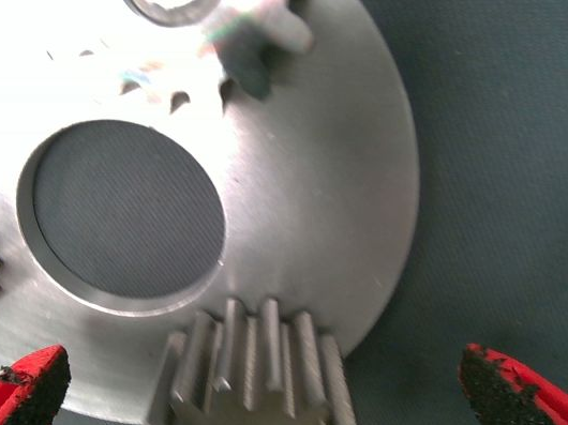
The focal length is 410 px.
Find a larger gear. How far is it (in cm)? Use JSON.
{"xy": [253, 423], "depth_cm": 8.5}
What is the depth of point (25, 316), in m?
0.113
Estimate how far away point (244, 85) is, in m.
0.062
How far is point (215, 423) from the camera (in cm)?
8.6
